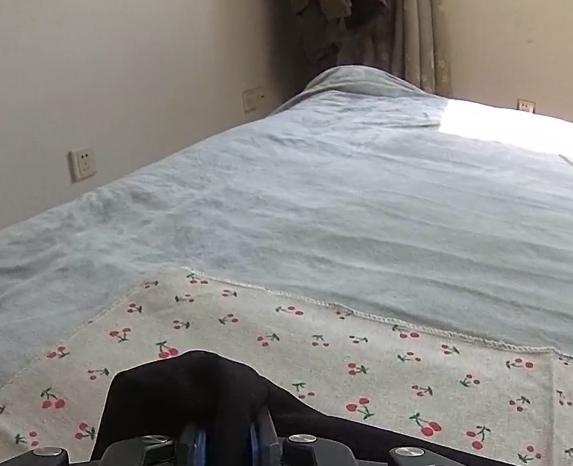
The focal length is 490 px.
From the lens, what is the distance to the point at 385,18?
1872mm

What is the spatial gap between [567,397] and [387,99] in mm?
903

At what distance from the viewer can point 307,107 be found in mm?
986

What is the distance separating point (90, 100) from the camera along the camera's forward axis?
4.002 feet

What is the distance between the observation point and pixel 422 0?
1803mm

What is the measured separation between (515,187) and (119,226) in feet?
1.530

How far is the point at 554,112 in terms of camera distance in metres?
1.833

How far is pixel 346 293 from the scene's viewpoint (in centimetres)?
35.0

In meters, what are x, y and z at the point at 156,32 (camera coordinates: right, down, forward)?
(-0.380, -0.630, 1.394)

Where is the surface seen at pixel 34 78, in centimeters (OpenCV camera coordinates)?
(-59.9, -39.8, 105.2)

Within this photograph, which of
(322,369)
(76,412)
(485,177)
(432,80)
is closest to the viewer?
(76,412)

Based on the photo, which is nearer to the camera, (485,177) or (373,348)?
(373,348)

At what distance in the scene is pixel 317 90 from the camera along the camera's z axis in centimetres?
107.3

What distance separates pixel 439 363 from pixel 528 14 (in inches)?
79.27

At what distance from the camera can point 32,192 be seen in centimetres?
110.2

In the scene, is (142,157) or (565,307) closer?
(565,307)

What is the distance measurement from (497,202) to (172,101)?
121.5 cm

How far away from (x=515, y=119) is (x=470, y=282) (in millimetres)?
733

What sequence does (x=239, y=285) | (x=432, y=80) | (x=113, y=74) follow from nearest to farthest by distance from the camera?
(x=239, y=285), (x=113, y=74), (x=432, y=80)

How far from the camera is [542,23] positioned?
1.727 meters

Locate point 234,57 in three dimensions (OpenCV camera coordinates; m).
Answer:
(-0.181, -0.658, 1.752)

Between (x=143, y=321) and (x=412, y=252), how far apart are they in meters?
0.230

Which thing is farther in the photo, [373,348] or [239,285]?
[239,285]
